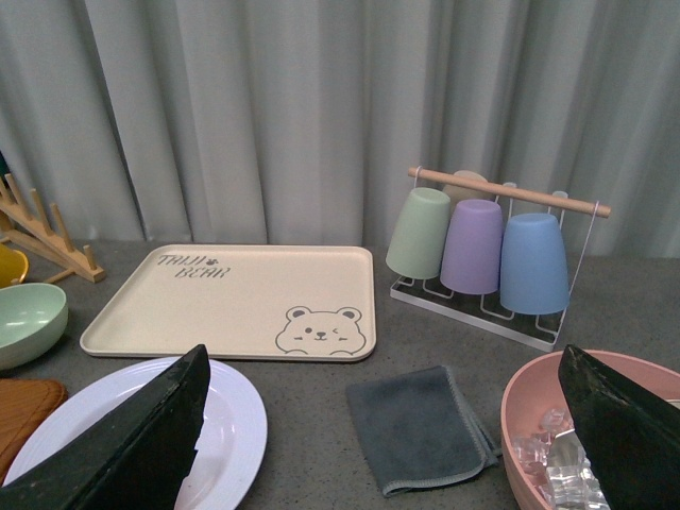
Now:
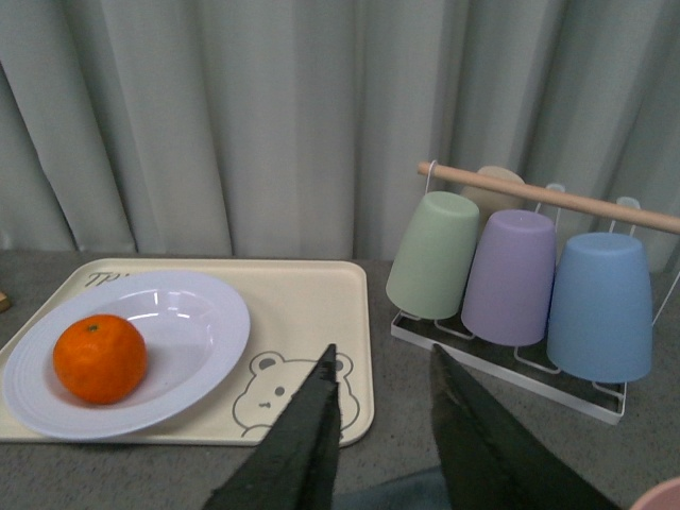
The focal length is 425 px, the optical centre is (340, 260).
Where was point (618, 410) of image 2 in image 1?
[552, 341]
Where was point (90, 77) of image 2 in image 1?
[168, 107]
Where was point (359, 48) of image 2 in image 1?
[366, 84]
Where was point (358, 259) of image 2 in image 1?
[367, 246]
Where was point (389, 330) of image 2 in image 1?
[389, 294]
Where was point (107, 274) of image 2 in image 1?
[173, 256]
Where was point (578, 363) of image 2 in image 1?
[517, 303]
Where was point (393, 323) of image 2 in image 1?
[392, 288]
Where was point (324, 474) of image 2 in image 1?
on the gripper
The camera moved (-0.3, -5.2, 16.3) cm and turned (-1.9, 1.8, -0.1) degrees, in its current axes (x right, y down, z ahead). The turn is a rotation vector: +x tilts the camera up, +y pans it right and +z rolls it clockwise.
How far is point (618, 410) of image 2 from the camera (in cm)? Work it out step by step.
Match in image 1: (552, 341)
Lens distortion: small
Without the rotation = (552, 341) rotated by (1.9, -1.8, 0.1) degrees = (534, 326)
Disparity in x = 534 - 618 = -84 px
Pixels from centre = 534 - 340 = 194 px
Depth = (focal length * move right - pixels from centre * move ahead) / disparity = (425 * (-0.3) - 194 * 16.3) / (-84) = (-127.5 - 3162.2) / (-84) = -3289.7 / (-84) = 39.2 cm
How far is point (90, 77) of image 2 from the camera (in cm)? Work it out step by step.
Match in image 1: (168, 107)
Lens distortion: small
Without the rotation = (168, 107) rotated by (1.9, -1.8, 0.1) degrees = (150, 88)
Disparity in x = 150 - 90 = 60 px
Pixels from centre = 150 - 340 = -190 px
Depth = (focal length * move right - pixels from centre * move ahead) / disparity = (425 * (-0.3) - (-190) * 16.3) / 60 = (-127.5 - (-3097)) / 60 = 2969.5 / 60 = 49.5 cm
